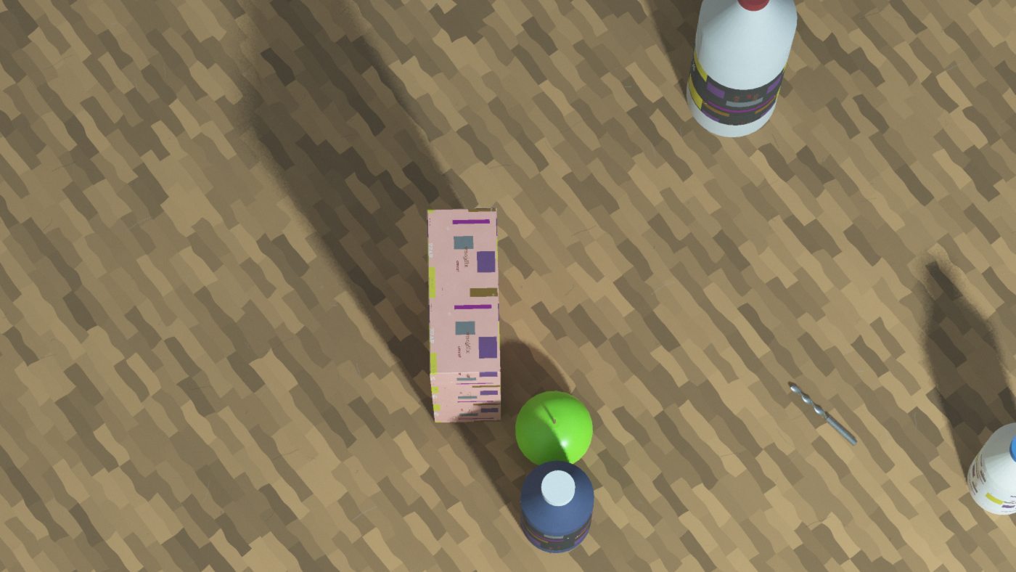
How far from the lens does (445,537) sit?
3.12 meters

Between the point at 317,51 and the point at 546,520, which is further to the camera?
the point at 317,51

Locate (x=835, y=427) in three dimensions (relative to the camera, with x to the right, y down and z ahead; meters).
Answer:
(0.310, 0.134, 3.137)

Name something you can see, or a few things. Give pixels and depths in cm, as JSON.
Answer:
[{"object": "box", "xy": [464, 314], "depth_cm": 294.7}, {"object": "bottle", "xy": [556, 507], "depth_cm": 298.1}]

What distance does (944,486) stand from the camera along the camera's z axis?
10.267 ft

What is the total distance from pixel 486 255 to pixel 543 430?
0.20 meters

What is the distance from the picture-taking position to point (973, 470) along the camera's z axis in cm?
308.9

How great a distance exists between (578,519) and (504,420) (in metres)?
0.18

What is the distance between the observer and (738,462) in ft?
10.29

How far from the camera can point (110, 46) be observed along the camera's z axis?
323.4 centimetres

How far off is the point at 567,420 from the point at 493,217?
227 mm

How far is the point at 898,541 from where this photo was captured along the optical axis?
10.226ft

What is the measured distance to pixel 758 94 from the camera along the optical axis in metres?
3.09

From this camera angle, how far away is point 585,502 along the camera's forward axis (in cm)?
300.0

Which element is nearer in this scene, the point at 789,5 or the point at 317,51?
the point at 789,5

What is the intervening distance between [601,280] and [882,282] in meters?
0.27

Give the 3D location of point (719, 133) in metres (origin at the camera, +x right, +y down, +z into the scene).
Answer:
(0.204, -0.147, 3.205)
